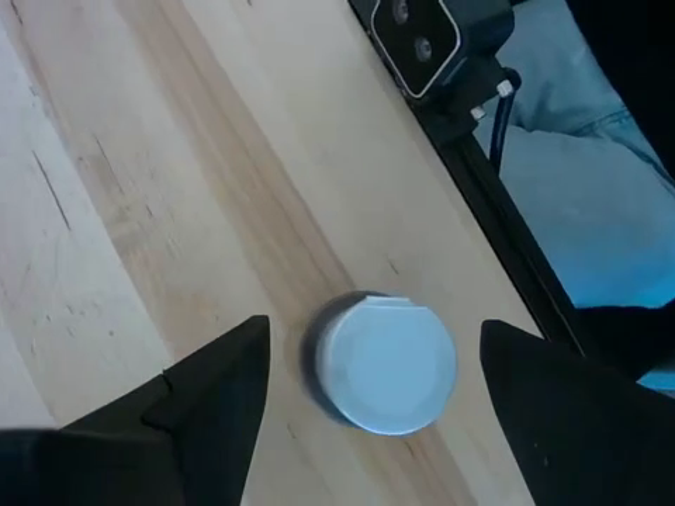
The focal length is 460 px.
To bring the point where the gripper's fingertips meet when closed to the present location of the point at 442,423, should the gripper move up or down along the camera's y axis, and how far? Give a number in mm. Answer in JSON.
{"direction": "down", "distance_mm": 51}

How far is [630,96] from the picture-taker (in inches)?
15.39

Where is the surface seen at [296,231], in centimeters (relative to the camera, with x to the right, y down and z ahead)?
(-1.7, -0.9, 19.2)

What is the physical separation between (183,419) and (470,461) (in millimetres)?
160

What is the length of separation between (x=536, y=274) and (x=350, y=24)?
143 millimetres

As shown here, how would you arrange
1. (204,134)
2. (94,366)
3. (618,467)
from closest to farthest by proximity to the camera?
(618,467) → (94,366) → (204,134)

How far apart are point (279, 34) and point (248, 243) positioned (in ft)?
0.322

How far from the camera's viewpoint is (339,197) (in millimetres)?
197

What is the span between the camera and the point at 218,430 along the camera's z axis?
0.073 metres

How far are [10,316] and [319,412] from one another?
0.122 meters

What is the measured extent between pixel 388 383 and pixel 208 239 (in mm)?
118

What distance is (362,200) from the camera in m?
0.199

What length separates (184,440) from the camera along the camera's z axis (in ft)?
0.201

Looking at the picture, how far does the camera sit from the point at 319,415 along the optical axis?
0.180 meters

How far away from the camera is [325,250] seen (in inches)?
7.57

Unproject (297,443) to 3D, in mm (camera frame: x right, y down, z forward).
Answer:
(-16, 74, 176)

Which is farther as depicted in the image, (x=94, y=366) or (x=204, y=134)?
(x=204, y=134)

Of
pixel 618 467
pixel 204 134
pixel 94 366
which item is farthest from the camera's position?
pixel 204 134

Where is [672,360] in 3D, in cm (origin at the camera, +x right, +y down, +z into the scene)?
(39.5, 12.7, 53.1)

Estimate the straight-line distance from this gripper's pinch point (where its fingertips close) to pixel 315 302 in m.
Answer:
0.080

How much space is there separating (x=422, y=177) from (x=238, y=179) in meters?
0.081

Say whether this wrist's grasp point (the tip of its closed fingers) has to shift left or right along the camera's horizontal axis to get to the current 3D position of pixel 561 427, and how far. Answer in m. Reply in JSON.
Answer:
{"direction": "right", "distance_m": 0.027}

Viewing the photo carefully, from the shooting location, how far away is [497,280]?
20.3 cm

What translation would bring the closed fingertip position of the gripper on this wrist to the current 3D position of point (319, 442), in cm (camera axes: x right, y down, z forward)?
(-1.7, 5.4, 6.9)

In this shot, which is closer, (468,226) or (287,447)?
(287,447)

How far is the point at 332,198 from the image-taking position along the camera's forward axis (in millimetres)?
197

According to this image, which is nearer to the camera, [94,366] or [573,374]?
[573,374]
